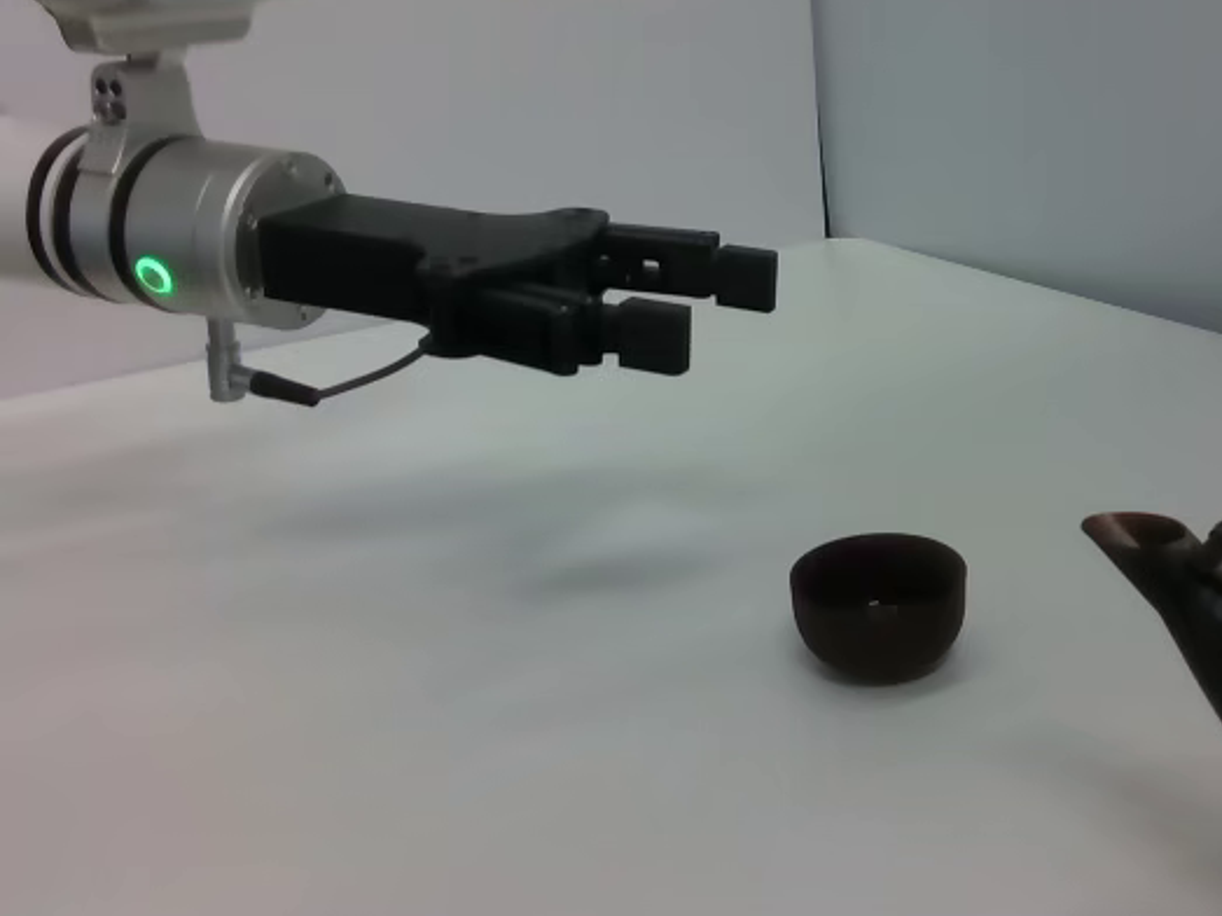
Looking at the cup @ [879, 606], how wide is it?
about 0.049 m

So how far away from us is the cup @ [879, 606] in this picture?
about 0.394 m

